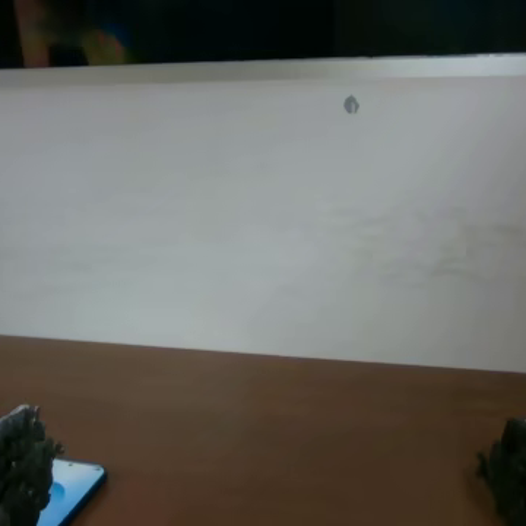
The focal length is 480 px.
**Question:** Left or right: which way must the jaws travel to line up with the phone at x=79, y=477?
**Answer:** left

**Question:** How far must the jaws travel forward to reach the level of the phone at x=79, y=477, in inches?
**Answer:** 8.7

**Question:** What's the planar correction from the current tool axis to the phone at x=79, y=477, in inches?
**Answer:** left: 6.7, down: 10.6

